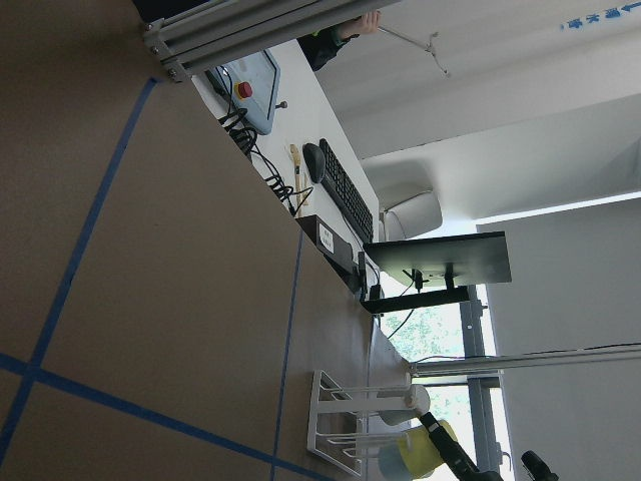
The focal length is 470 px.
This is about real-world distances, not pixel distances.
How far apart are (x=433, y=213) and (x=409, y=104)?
62.0 cm

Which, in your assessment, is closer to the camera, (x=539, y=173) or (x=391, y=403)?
(x=391, y=403)

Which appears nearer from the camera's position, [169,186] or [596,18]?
[169,186]

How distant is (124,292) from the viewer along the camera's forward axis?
0.45 m

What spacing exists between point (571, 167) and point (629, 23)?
27.92 inches

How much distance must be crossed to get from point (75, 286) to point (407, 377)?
3.817 feet

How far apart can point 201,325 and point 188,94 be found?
0.969ft

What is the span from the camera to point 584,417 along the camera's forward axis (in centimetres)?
225.1

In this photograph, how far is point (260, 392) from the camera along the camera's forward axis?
2.130 ft

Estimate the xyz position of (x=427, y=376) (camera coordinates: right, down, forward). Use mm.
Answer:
(331, 415, 1453)

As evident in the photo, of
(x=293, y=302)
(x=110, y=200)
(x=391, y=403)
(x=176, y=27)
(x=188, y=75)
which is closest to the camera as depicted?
(x=110, y=200)

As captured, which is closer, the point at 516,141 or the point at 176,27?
the point at 176,27

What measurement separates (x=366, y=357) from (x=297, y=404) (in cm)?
38.0

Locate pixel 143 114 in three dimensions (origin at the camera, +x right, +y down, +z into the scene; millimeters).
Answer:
(-198, -143, 520)

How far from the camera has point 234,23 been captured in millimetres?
503

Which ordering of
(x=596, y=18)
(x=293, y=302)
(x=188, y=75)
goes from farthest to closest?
(x=596, y=18), (x=293, y=302), (x=188, y=75)

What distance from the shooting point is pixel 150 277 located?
19.26 inches

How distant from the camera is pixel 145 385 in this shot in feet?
1.50

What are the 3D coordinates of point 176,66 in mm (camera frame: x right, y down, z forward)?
(-171, -210, 554)

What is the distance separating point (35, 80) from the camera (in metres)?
0.40

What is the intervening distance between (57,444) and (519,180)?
2622mm

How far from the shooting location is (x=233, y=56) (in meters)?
0.54

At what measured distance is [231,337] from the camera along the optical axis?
608 millimetres
